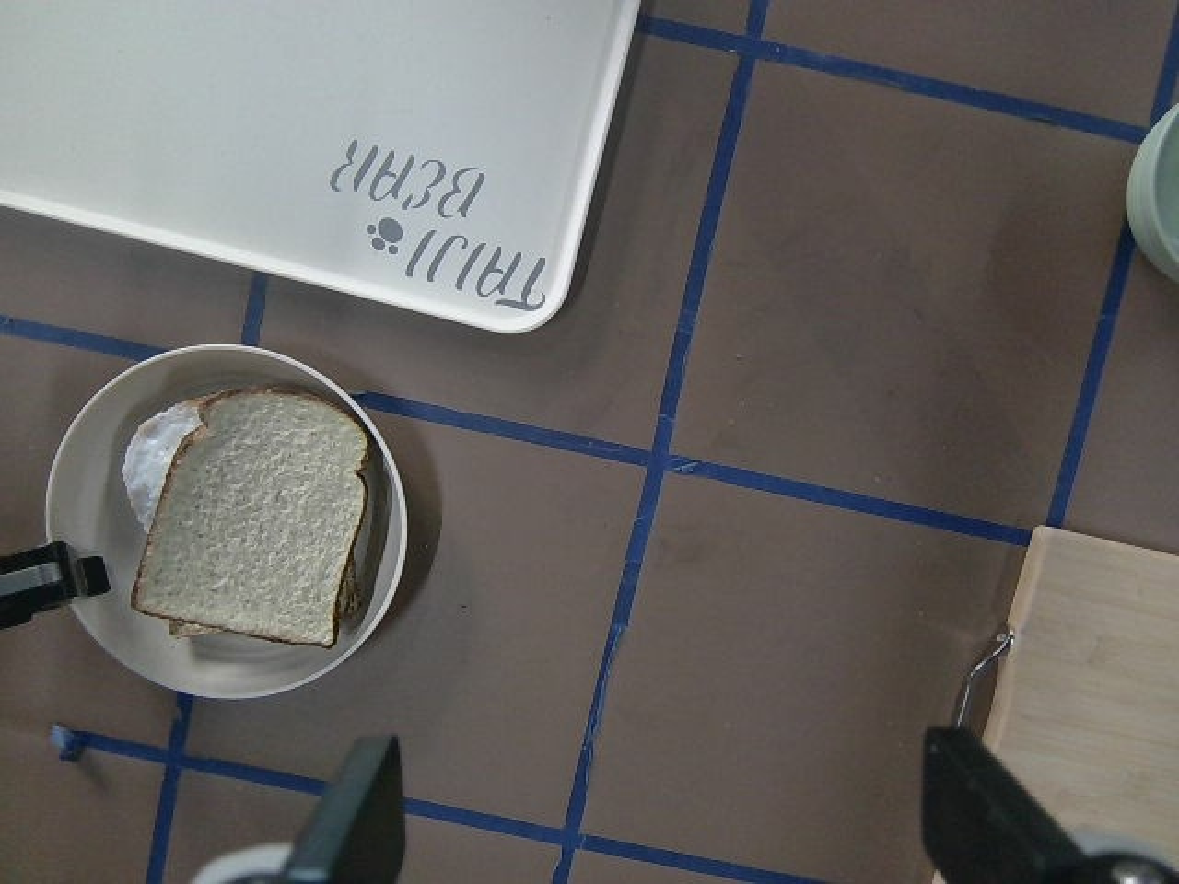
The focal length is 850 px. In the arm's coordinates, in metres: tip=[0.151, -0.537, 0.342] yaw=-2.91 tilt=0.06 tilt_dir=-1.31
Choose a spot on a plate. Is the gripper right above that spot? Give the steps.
Plate: pixel (87, 511)
Spot straight below the gripper: (617, 518)
Offset right in the picture ≈ -0.300 m
Offset up in the picture ≈ 0.012 m
Picture right, in the arm's axes = (cos(yaw), sin(yaw)) = (cos(-2.91), sin(-2.91)) = (-0.973, -0.230)
Picture up, in the arm's axes = (-sin(yaw), cos(yaw)) = (0.230, -0.973)
Move = offset right · picture right + offset up · picture up = -0.300 · (-0.973, -0.230) + 0.012 · (0.230, -0.973) = (0.295, 0.057) m
New position = tip + move = (0.151, -0.537) + (0.295, 0.057) = (0.446, -0.480) m
Distance to move = √(0.295² + 0.057²) = 0.300 m
Lined up (within 0.02 m)? 0.300 ≥ 0.02, so no
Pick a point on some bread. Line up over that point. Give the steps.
Bread: pixel (264, 498)
Spot straight below the gripper: (617, 518)
Offset right in the picture ≈ -0.196 m
Offset up in the picture ≈ 0.018 m
Picture right, in the arm's axes = (cos(yaw), sin(yaw)) = (cos(-2.91), sin(-2.91)) = (-0.973, -0.230)
Picture up, in the arm's axes = (-sin(yaw), cos(yaw)) = (0.230, -0.973)
Move = offset right · picture right + offset up · picture up = -0.196 · (-0.973, -0.230) + 0.018 · (0.230, -0.973) = (0.195, 0.028) m
New position = tip + move = (0.151, -0.537) + (0.195, 0.028) = (0.346, -0.509) m
Distance to move = √(0.195² + 0.028²) = 0.197 m
Lined up to begin with (within 0.02 m)? 0.197 ≥ 0.02, so no
